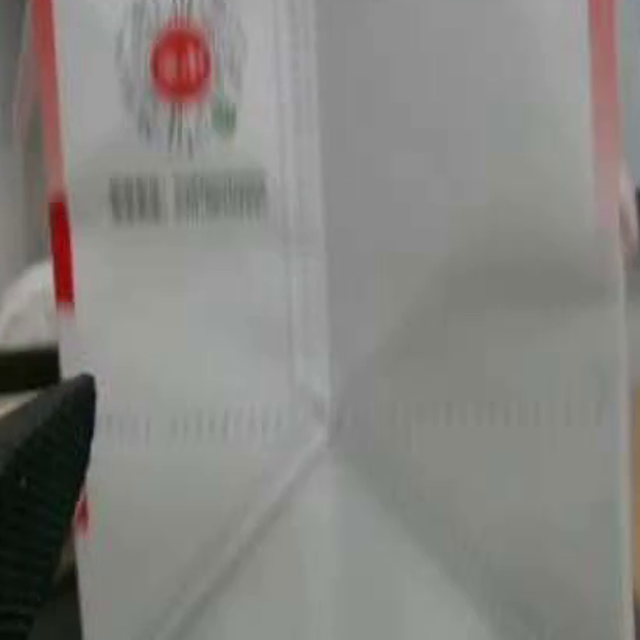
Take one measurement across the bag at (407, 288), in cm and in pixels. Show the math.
Physical span ≈ 18.4 cm
Opposite edges: (59, 305), (625, 279)
Apparent span = √((625 - 59)² + (305 - 279)²) = 567 px
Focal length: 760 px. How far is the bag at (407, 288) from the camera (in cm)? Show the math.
Depth = focal length · physical span / apparent span = 760 · 18.4 / 567 = 24.7 cm
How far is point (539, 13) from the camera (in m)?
0.21
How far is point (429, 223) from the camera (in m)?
0.23
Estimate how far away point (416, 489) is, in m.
0.24
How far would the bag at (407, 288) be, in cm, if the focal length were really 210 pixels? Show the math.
Depth = focal length · physical span / apparent span = 210 · 18.4 / 567 = 6.8 cm
